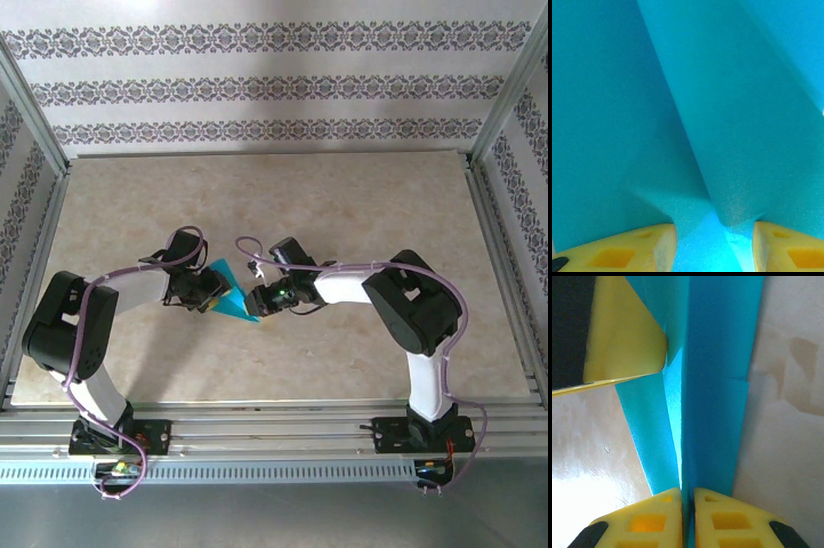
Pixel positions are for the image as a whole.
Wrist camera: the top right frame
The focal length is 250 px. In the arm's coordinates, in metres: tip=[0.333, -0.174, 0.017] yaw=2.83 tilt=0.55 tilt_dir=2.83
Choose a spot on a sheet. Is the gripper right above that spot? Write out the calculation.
Sheet: pixel (732, 114)
Where the gripper would land: (708, 229)
Offset right in the image: about 0.010 m
Offset up in the image: about 0.044 m
Image right, in the arm's axes = (cos(yaw), sin(yaw)) = (cos(2.83), sin(2.83)) = (-0.952, 0.307)
Image up, in the arm's axes = (-sin(yaw), cos(yaw)) = (-0.307, -0.952)
Move = offset right * image right + offset up * image up = 0.010 * (-0.952, 0.307) + 0.044 * (-0.307, -0.952) = (-0.023, -0.039) m
Goal = tip + move = (0.333, -0.174) + (-0.023, -0.039) = (0.310, -0.213) m
Length of the move = sqrt((-0.023)^2 + (-0.039)^2) = 0.045 m
Lined up (within 0.02 m)? 0.045 >= 0.02, so no
